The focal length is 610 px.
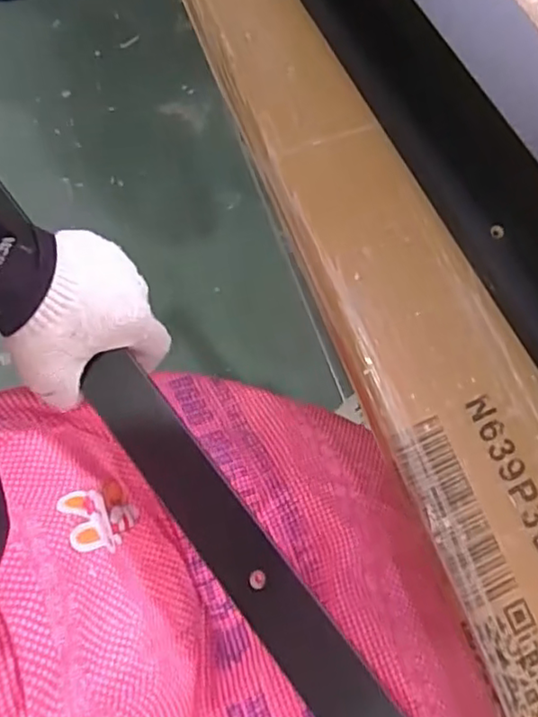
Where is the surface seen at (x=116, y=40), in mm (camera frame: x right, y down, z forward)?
(-306, -628, 1134)

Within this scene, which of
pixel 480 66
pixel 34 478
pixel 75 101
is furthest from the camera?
pixel 75 101

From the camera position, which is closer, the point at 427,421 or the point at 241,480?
the point at 427,421

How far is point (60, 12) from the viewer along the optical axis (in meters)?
1.116

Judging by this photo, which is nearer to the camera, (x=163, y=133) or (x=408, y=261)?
(x=408, y=261)

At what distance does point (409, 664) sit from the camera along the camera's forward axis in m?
0.432

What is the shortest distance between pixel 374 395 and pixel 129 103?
39.59 inches

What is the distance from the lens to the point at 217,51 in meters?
0.443

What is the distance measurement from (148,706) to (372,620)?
0.148 metres

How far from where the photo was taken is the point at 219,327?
1115 mm

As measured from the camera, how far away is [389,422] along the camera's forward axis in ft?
1.312

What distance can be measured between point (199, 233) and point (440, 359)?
0.857 metres

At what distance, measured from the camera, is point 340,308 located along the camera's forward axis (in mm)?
409

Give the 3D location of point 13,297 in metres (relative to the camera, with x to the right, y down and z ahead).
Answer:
(-0.145, -0.039, 0.368)

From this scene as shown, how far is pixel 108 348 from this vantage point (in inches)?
16.12

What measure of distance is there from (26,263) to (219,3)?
9.61 inches

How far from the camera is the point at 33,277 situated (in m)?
0.372

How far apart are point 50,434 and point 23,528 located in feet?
0.248

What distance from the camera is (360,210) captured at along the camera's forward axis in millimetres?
423

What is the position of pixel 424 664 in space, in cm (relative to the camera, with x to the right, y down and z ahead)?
(10.0, 18.3, 43.3)

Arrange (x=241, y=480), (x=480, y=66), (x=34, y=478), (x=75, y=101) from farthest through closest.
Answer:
(x=75, y=101) > (x=241, y=480) > (x=34, y=478) > (x=480, y=66)

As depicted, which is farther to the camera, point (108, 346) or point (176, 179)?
point (176, 179)

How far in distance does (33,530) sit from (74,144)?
1006 millimetres
